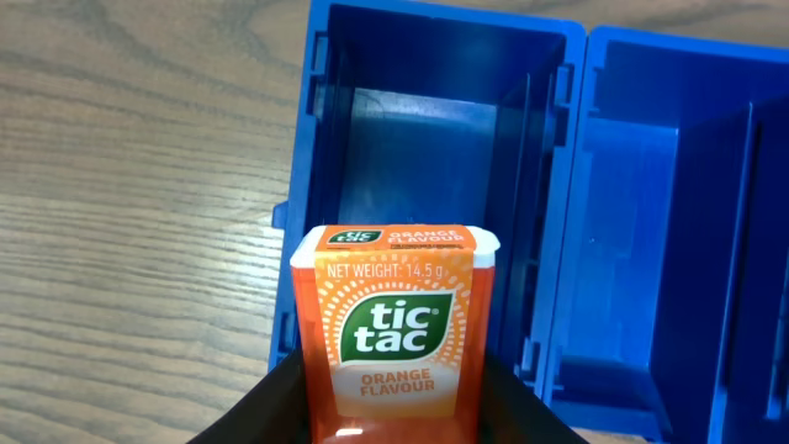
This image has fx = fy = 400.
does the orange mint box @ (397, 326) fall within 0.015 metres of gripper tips no
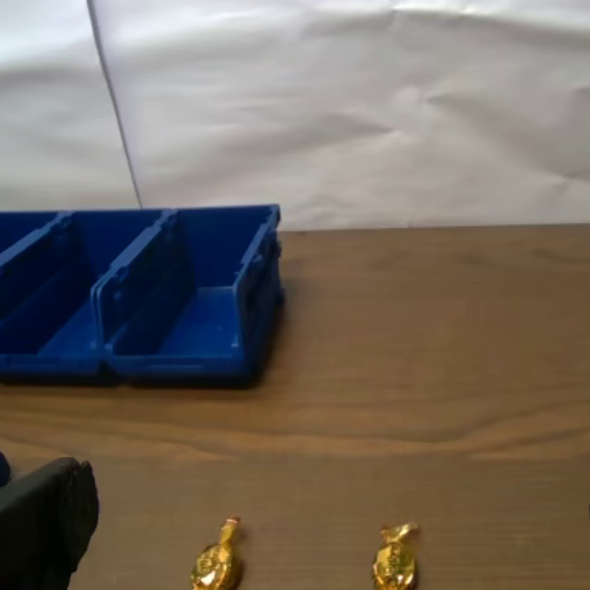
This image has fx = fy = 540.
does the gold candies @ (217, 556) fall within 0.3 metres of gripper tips yes
